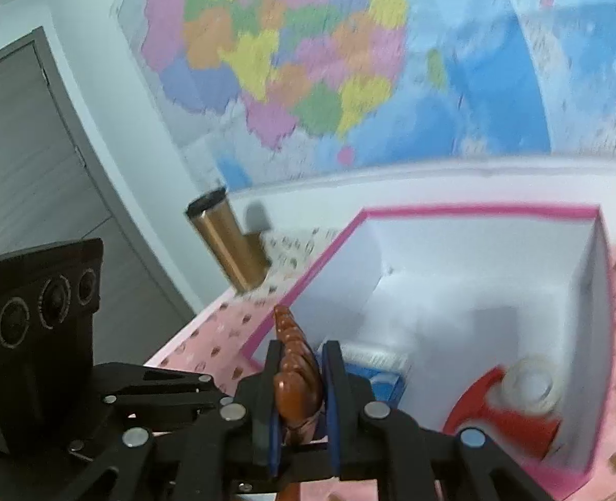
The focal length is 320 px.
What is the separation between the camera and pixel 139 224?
1.327 m

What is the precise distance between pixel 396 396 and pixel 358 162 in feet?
1.004

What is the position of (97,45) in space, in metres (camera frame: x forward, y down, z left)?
(0.732, -0.724, 0.709)

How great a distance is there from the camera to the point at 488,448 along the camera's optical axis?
58 millimetres

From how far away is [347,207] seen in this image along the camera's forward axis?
0.496 metres

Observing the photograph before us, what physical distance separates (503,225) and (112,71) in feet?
3.633

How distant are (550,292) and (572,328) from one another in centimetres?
5.7

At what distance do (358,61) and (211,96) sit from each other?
0.335 m

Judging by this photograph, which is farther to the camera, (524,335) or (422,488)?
(524,335)

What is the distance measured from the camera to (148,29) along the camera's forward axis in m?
0.526

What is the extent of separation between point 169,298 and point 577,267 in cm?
156.3

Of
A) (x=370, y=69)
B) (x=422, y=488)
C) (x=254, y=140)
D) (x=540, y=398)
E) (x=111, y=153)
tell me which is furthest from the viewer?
(x=111, y=153)

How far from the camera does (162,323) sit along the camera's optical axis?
1.443 metres

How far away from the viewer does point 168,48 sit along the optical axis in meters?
0.528

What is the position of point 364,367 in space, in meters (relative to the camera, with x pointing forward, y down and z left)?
(0.300, 0.116, -0.057)

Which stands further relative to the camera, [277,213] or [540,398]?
[277,213]

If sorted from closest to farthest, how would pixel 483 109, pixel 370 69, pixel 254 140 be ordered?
pixel 483 109 → pixel 370 69 → pixel 254 140

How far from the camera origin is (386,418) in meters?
0.074

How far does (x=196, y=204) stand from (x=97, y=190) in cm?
104.3

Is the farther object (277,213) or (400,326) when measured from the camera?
(277,213)

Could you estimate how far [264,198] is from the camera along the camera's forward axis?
633 millimetres

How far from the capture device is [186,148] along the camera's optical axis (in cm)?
72.6

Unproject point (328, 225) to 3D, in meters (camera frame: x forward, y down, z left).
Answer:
(0.555, -0.044, -0.035)
